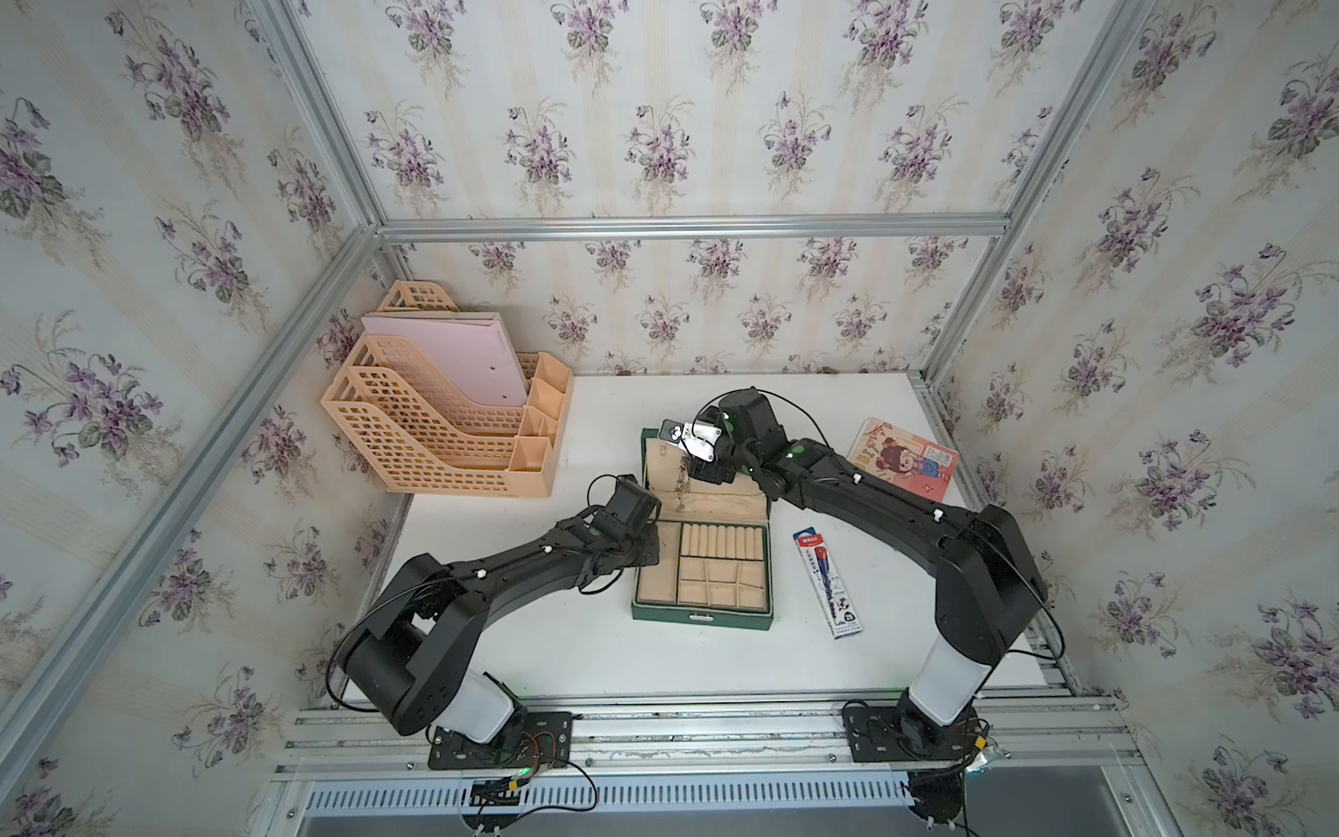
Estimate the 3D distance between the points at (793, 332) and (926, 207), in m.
0.360
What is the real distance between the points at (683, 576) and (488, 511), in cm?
40.7
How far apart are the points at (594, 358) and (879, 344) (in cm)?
69.1
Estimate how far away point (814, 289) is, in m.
1.114
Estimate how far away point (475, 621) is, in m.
0.438
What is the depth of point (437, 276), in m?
1.080
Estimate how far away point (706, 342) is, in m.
1.207
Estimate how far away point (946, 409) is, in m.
1.236
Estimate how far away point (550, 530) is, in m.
0.628
